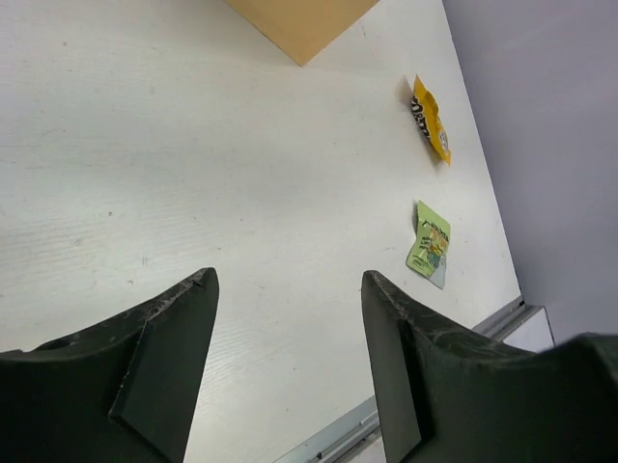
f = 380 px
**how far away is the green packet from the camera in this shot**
53.1cm

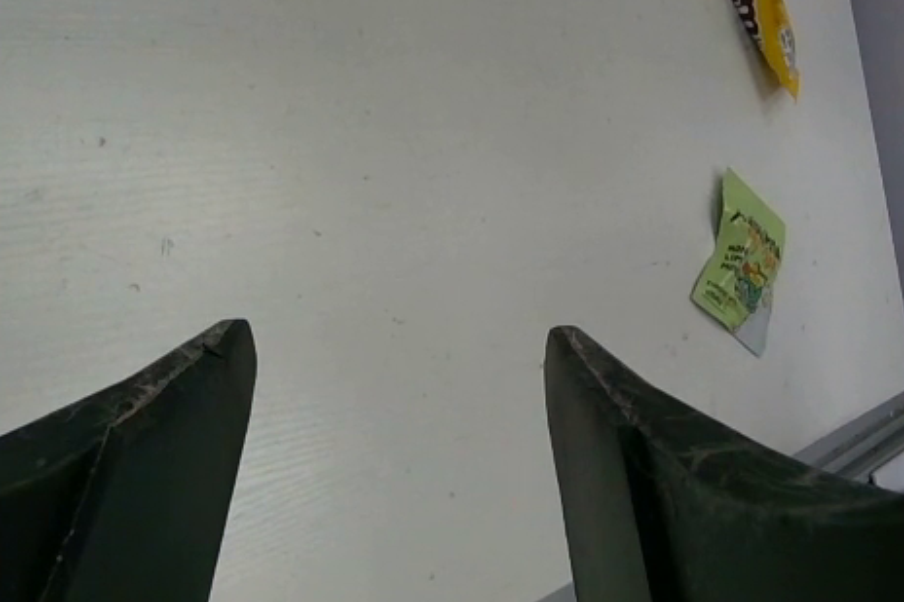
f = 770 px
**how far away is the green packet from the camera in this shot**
51.4cm

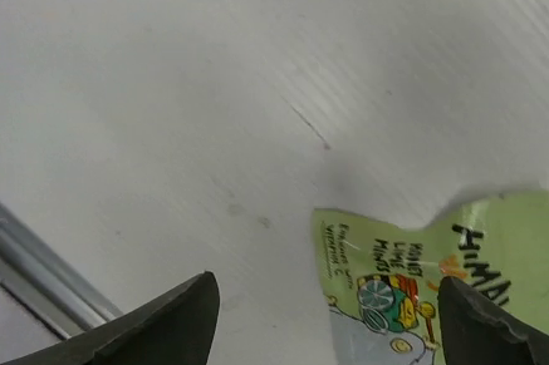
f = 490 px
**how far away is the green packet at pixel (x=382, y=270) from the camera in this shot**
21.6cm

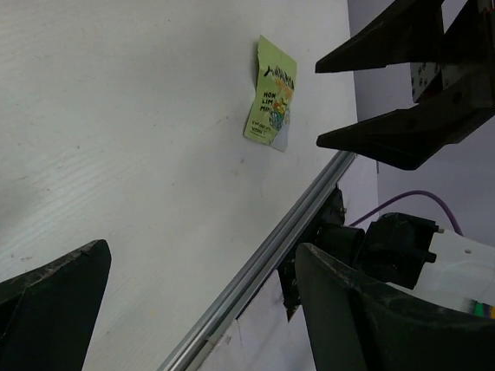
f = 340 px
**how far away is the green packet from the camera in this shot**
35.6cm

